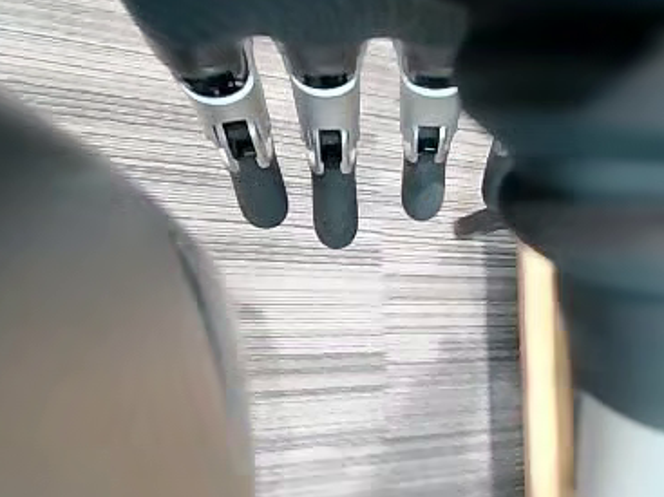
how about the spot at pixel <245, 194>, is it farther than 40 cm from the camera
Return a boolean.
false

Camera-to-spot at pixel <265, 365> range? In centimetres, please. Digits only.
53.0

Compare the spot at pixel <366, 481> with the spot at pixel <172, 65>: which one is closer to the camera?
spot at pixel <172, 65>

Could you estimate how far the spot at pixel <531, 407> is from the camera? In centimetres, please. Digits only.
53.6

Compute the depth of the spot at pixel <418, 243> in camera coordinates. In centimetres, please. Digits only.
61.5

